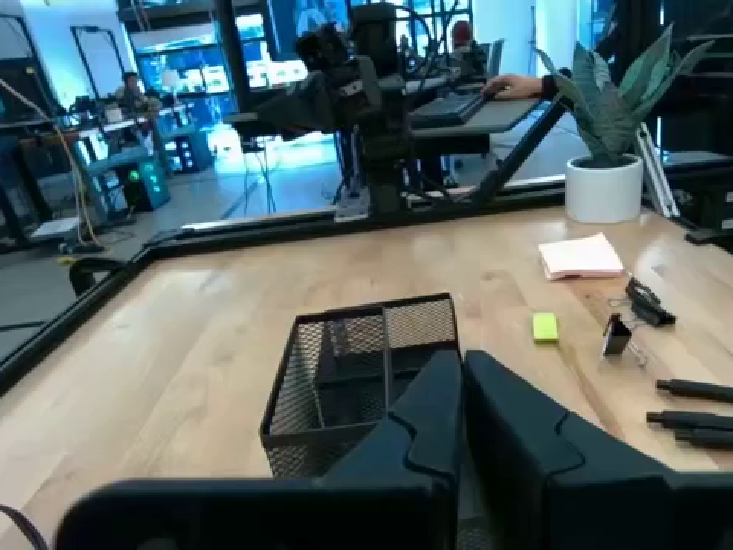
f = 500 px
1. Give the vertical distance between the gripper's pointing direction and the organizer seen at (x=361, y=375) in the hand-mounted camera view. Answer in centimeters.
9.8 centimetres down
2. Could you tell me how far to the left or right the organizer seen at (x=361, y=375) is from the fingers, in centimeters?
4.0 centimetres left
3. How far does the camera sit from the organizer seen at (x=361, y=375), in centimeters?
29.5 centimetres
